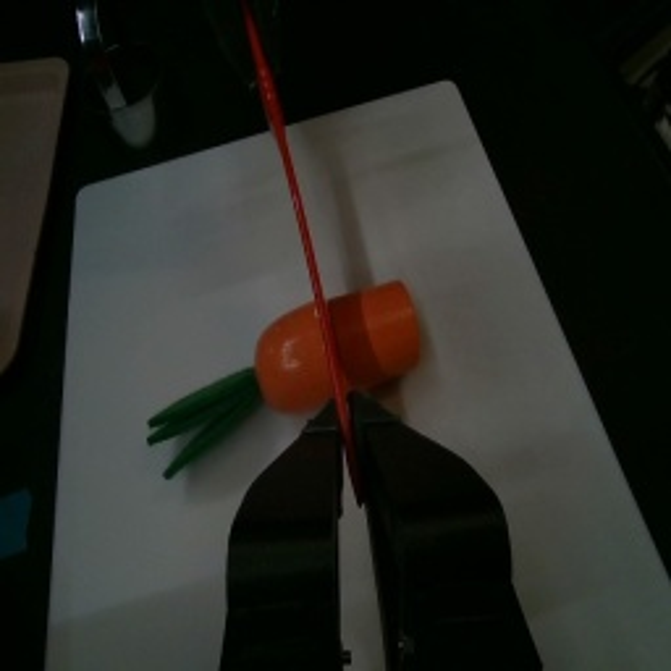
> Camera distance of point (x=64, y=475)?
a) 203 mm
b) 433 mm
a
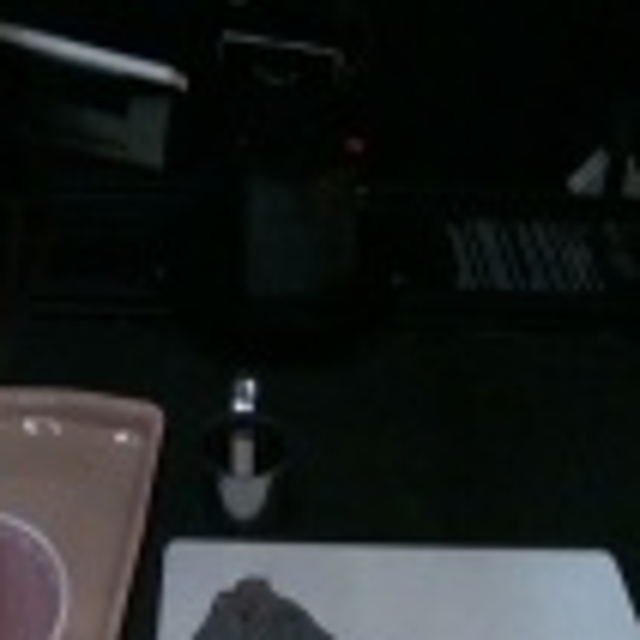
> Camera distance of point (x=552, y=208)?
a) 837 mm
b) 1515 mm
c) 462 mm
a
